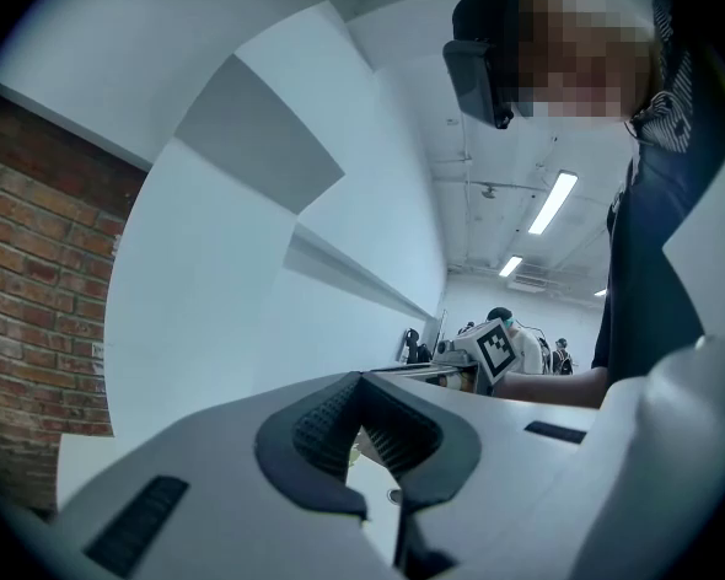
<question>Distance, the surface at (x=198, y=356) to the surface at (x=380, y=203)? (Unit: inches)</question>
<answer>42.6 in</answer>
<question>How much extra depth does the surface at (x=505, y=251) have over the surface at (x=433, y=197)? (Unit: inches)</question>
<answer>45.8 in</answer>
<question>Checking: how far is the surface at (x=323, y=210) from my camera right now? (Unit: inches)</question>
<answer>25.9 in</answer>
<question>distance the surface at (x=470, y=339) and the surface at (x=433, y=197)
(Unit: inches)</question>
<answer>98.1 in</answer>
